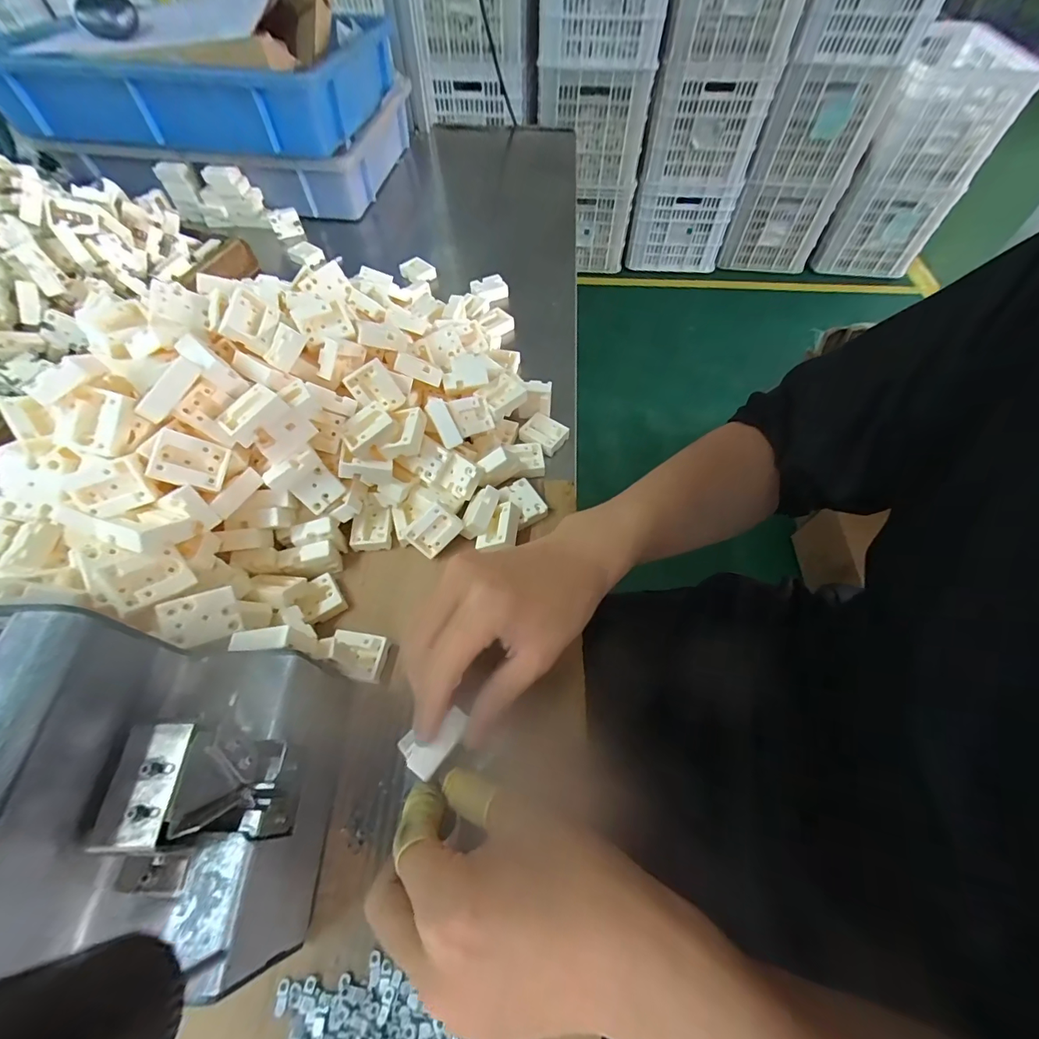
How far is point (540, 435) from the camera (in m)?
0.387
